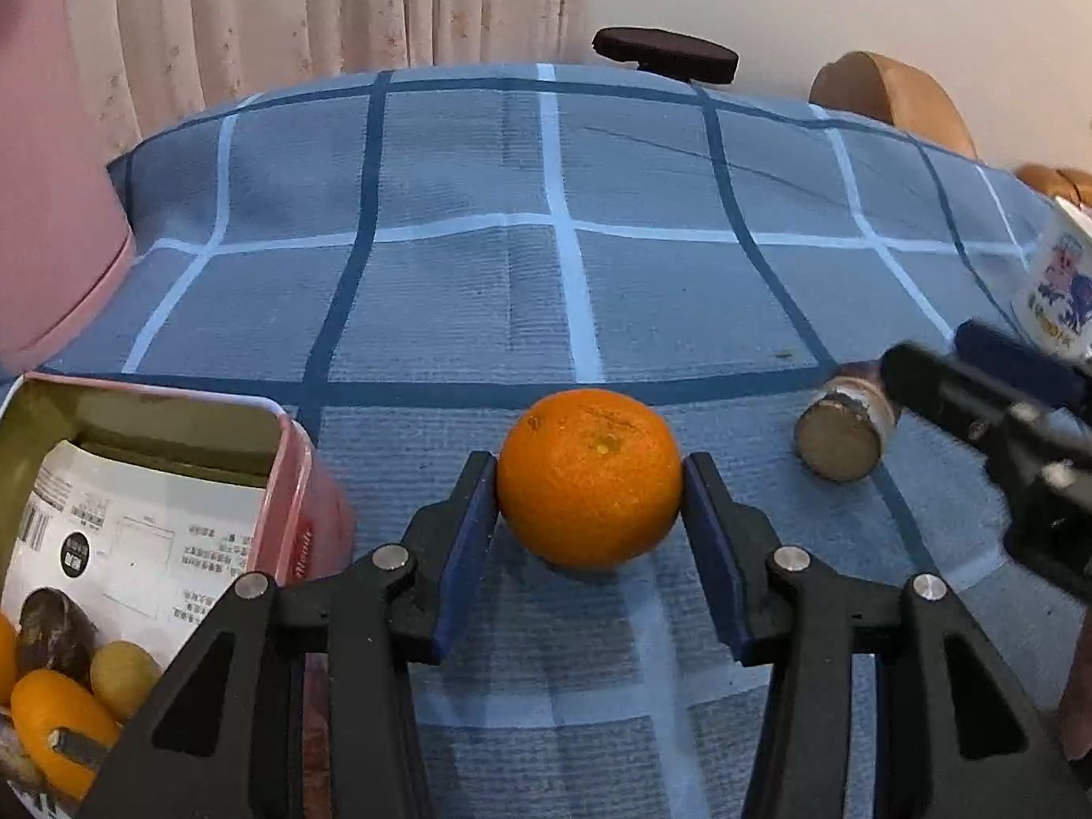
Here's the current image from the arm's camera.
**Can I get the width of the orange at <587, 463>, in mm?**
about 43 millimetres

